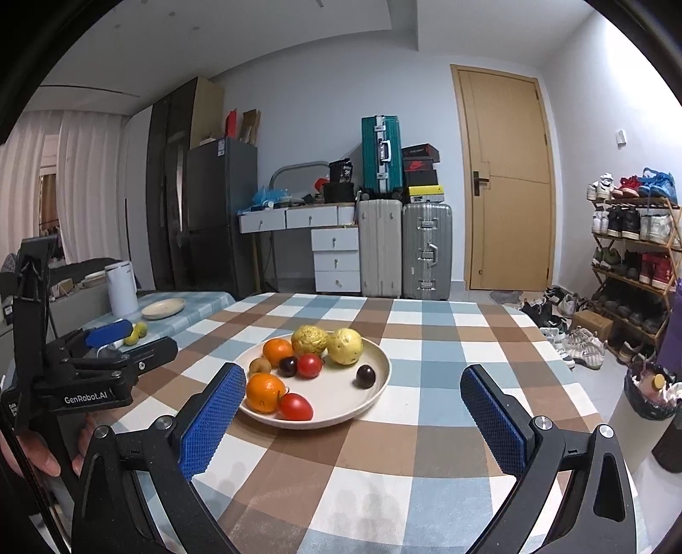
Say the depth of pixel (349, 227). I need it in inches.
Approx. 72.0 inches.
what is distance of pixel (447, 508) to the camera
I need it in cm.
Approx. 13.7 centimeters.
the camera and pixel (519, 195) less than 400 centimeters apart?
Yes.
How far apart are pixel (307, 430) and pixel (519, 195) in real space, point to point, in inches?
Approx. 100.5 inches.
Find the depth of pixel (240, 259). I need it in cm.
Approx. 208.8 centimeters.
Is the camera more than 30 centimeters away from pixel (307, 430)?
No.
